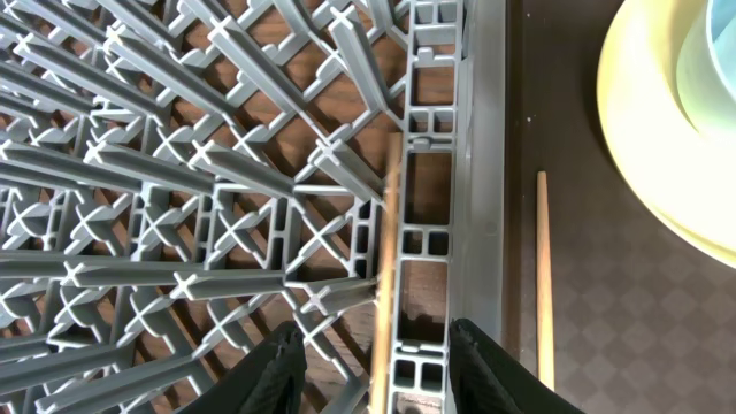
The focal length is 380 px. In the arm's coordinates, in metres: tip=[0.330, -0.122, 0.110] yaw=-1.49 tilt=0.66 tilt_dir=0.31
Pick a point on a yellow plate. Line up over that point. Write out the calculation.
Yellow plate: pixel (679, 168)
Where the gripper would land: (403, 308)
Gap right in the image ≈ 0.137 m
Gap up in the image ≈ 0.069 m
Image right, in the arm's axes = (cos(yaw), sin(yaw)) = (cos(-1.49), sin(-1.49)) = (0.081, -0.997)
Image up, in the arm's axes = (-sin(yaw), cos(yaw)) = (0.997, 0.081)
Move = gap right × image right + gap up × image up = 0.137 × (0.081, -0.997) + 0.069 × (0.997, 0.081) = (0.080, -0.131) m
Goal = tip + move = (0.330, -0.122) + (0.080, -0.131) = (0.410, -0.253) m
Distance to move = √(0.080² + (-0.131)²) = 0.153 m
Lined up to begin with (within 0.02 m)? 0.153 ≥ 0.02, so no
